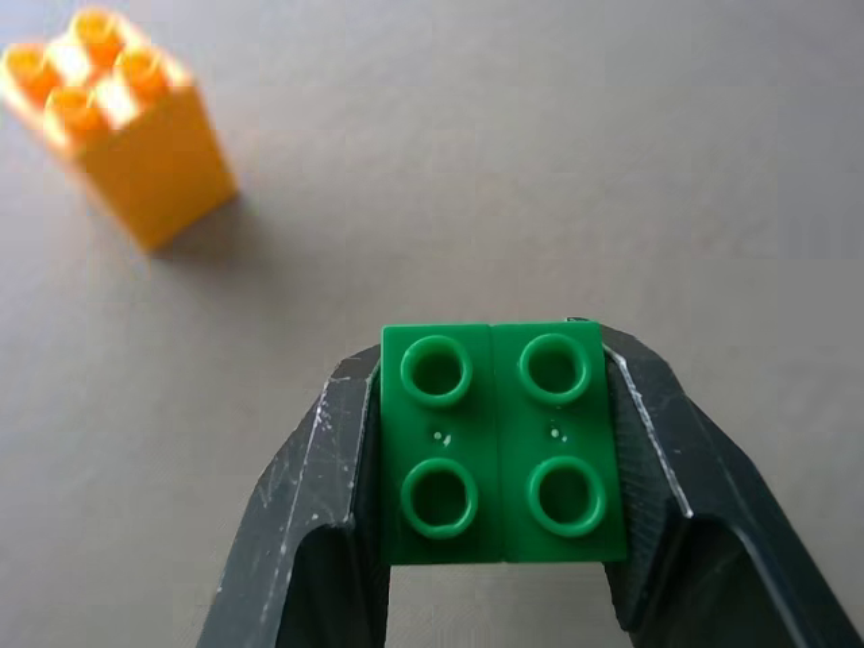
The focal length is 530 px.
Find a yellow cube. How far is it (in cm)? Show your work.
Position in the image: (115, 107)
Endpoints: (71, 168), (180, 66)
Apparent span = √((180 − 71)² + (168 − 66)²) = 149 px
Real span ≈ 3.5 cm
Distance = focal length × real span / apparent span = 530 × 3.5 / 149 = 12.4 cm
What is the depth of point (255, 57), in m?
0.18
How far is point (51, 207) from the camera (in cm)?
14.9
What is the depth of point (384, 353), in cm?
8.1
